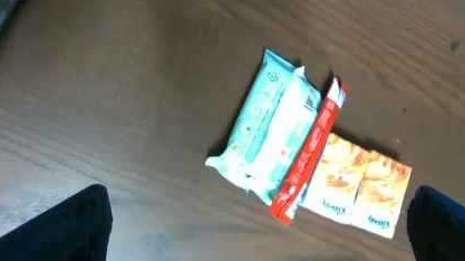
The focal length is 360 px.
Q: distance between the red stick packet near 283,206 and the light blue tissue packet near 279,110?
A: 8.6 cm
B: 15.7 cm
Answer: A
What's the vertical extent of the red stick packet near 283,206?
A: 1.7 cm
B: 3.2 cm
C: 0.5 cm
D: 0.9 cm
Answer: B
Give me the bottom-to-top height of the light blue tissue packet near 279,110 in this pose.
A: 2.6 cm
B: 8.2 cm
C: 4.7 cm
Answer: A
